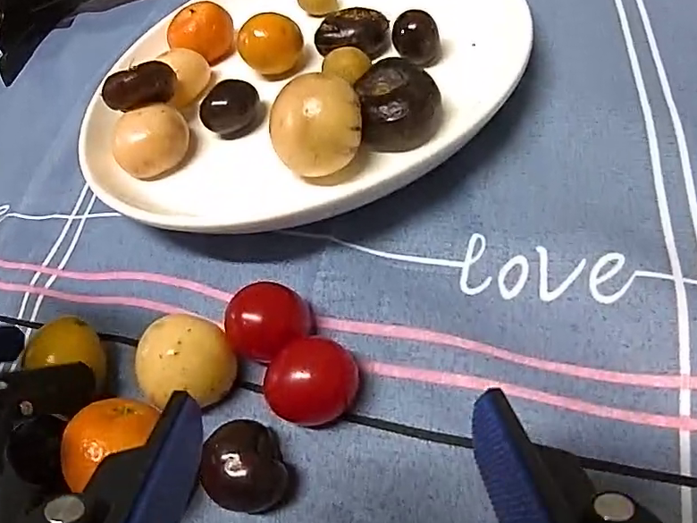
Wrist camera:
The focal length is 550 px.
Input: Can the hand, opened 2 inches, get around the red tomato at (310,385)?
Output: Yes.
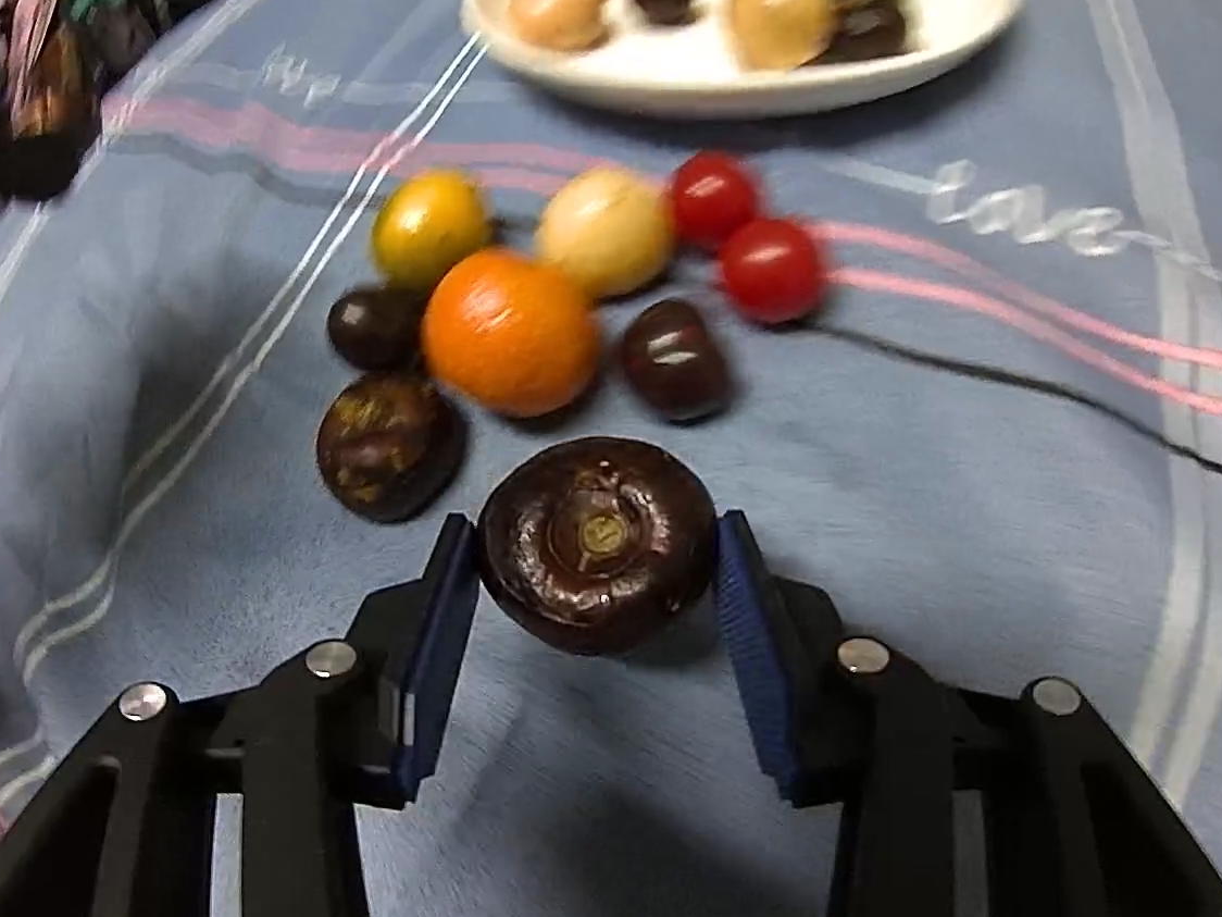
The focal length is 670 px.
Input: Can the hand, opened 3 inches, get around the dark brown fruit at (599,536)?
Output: Yes.
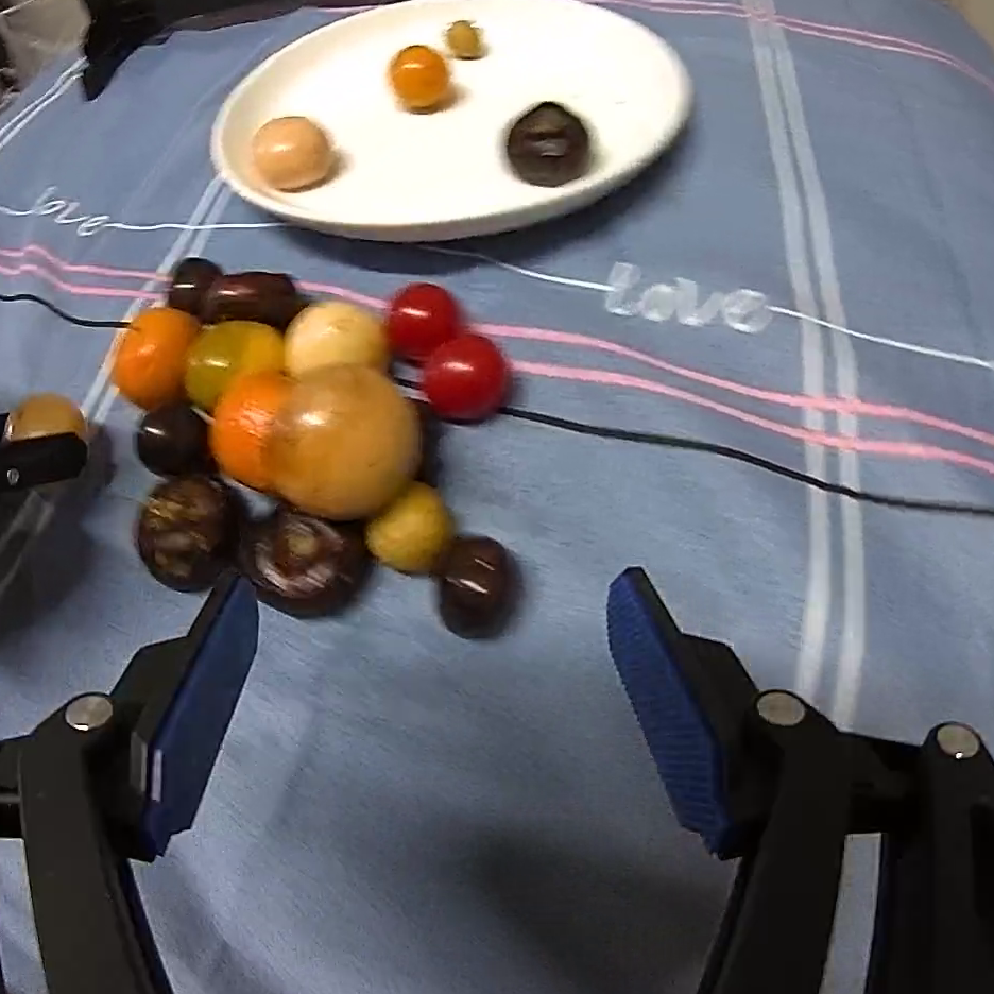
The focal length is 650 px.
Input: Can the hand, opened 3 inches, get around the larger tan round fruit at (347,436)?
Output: Yes.
